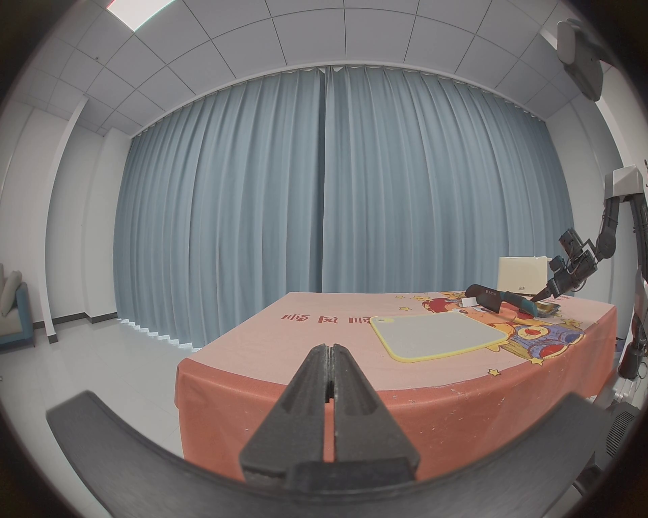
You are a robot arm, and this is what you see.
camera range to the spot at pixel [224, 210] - 1320 mm
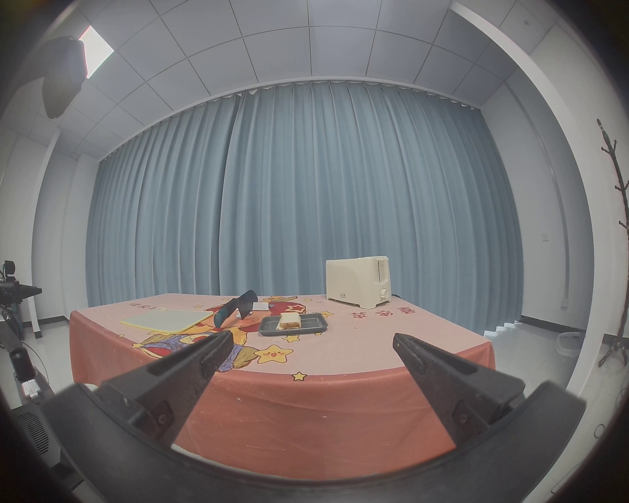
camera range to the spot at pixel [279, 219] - 1324 mm
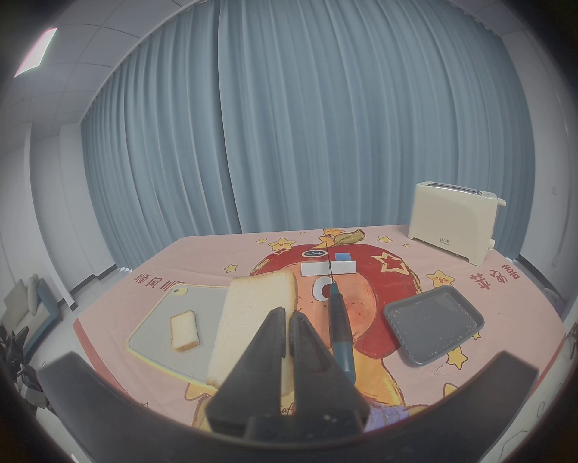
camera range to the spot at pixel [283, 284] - 103 mm
